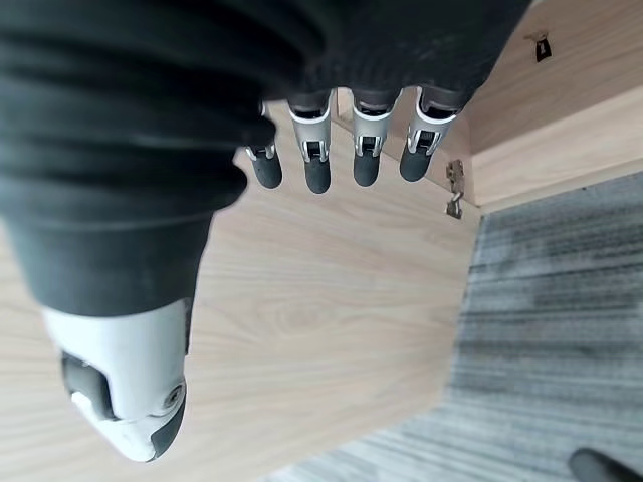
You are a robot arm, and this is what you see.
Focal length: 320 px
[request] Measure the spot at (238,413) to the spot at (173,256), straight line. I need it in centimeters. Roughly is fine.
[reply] 28 centimetres
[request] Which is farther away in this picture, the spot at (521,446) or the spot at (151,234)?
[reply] the spot at (521,446)
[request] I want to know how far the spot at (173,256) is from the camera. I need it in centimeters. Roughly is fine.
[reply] 6 centimetres
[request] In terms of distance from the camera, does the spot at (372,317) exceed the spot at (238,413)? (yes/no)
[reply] yes
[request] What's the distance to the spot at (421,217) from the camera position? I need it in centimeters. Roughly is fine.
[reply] 46 centimetres
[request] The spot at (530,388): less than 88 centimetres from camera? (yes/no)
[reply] yes
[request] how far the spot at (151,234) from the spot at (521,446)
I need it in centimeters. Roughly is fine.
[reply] 76 centimetres
